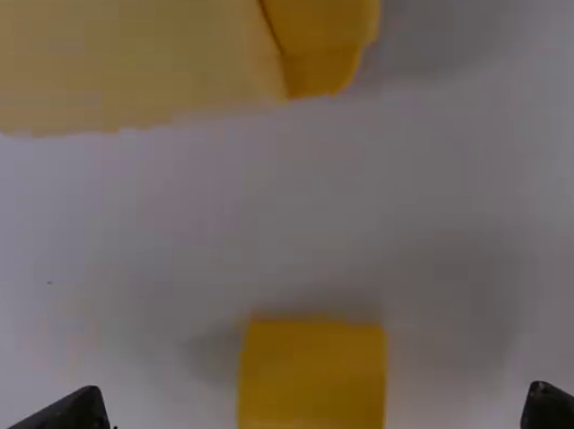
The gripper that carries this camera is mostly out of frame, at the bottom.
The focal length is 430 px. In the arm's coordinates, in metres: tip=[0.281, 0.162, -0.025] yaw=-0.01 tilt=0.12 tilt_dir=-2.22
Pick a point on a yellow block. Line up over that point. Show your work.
Yellow block: at (312, 383)
Spot straight below the gripper: (316, 408)
Gap right in the image ~ 0.000 m
Gap up in the image ~ 0.014 m
Image right, in the arm's axes = (cos(yaw), sin(yaw)) = (cos(-0.01), sin(-0.01)) = (1.000, -0.010)
Image up, in the arm's axes = (-sin(yaw), cos(yaw)) = (0.010, 1.000)
Move = gap right * image right + gap up * image up = 0.000 * (1.000, -0.010) + 0.014 * (0.010, 1.000) = (0.000, 0.014) m
Target = tip + move = (0.281, 0.162) + (0.000, 0.014) = (0.281, 0.176) m
Length of the move = sqrt(0.000**2 + 0.014**2) = 0.014 m
Lined up to begin with (within 0.02 m)? 0.014 < 0.02, so yes
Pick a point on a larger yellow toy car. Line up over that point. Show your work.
Larger yellow toy car: at (138, 56)
Spot straight below the gripper: (316, 408)
Gap right in the image ~ -0.016 m
Gap up in the image ~ 0.074 m
Image right, in the arm's axes = (cos(yaw), sin(yaw)) = (cos(-0.01), sin(-0.01)) = (1.000, -0.010)
Image up, in the arm's axes = (-sin(yaw), cos(yaw)) = (0.010, 1.000)
Move = gap right * image right + gap up * image up = -0.016 * (1.000, -0.010) + 0.074 * (0.010, 1.000) = (-0.015, 0.074) m
Target = tip + move = (0.281, 0.162) + (-0.015, 0.074) = (0.266, 0.236) m
Length of the move = sqrt((-0.015)**2 + 0.074**2) = 0.076 m
Lined up to begin with (within 0.02 m)? 0.076 >= 0.02, so no
